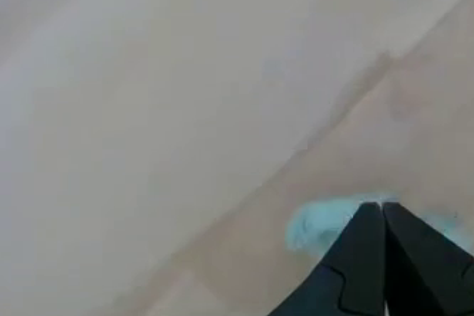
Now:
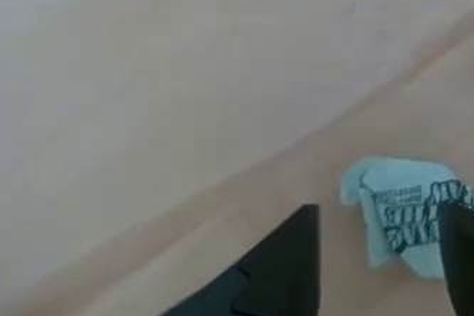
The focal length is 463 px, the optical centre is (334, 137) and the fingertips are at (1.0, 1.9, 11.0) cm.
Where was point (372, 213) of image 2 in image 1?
[320, 251]
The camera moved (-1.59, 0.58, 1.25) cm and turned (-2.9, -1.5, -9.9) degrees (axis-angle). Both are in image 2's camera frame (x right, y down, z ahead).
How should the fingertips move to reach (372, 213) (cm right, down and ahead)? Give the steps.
Same point in image 1: (320, 251)
Lens distortion: small
Without the rotation = (320, 251) rotated by (2.9, 1.5, 9.9) degrees = (315, 223)
Shift in x = 315 − 372 = -57 px
Pixels from centre = 315 − 334 = -19 px
Depth = (focal length × move right − pixels from centre × move ahead) ÷ shift = (463 × (-1.59) − (-19) × 1.25) ÷ (-57) = (-736.17 − (-23.75)) ÷ (-57) = -712.42 ÷ (-57) = 12.5 cm
Right of the camera = (x − centre x) × depth ÷ focal length = (372 − 334) × 12.5 ÷ 463 = 1.0 cm
Down from the camera = (y − centre y) × depth ÷ focal length = (213 − 137) × 12.5 ÷ 463 = 2.1 cm
From the fingertips = (right, down, depth) − fingertips = (1.0, 2.1, 12.5) − (1.0, 1.9, 11.0) = (0.0, 0.2, 1.5) cm
Would closing now pinch that exact spot? maybe
